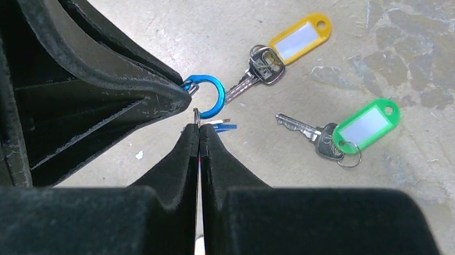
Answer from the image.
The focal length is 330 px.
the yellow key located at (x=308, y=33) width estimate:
2.1 centimeters
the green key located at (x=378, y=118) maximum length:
4.9 centimeters
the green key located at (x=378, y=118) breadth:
2.2 centimeters
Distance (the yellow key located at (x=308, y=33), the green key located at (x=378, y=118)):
7.5 centimeters
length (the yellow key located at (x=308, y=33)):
4.3 centimeters
